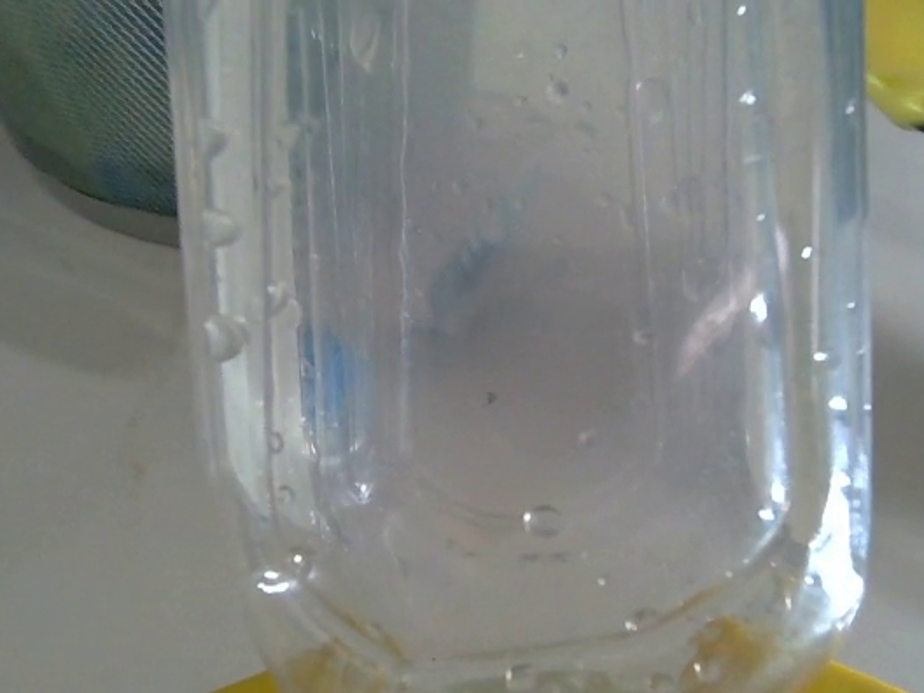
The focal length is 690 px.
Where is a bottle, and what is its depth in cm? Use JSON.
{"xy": [527, 350], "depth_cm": 26.7}
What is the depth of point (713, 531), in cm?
23.3
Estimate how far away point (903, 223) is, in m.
0.345
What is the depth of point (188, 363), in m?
0.254
